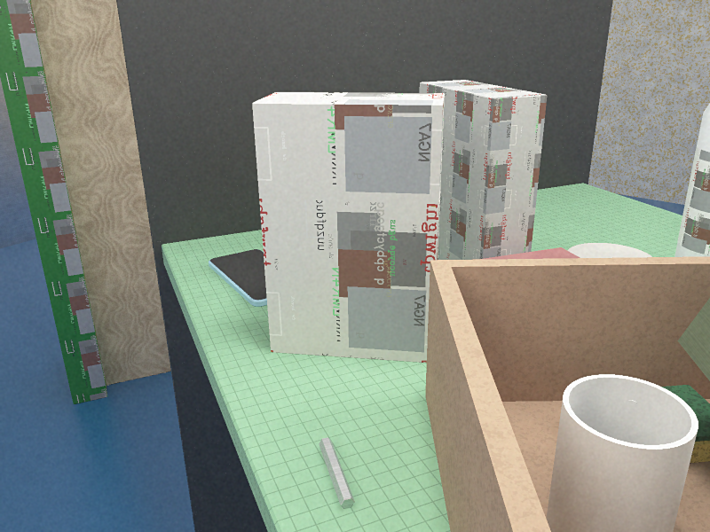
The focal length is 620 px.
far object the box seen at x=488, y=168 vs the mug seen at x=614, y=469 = box
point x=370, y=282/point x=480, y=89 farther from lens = point x=480, y=89
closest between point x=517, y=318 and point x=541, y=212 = point x=517, y=318
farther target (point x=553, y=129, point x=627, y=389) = point x=553, y=129
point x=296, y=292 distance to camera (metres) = 0.55
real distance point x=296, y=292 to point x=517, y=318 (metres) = 0.19
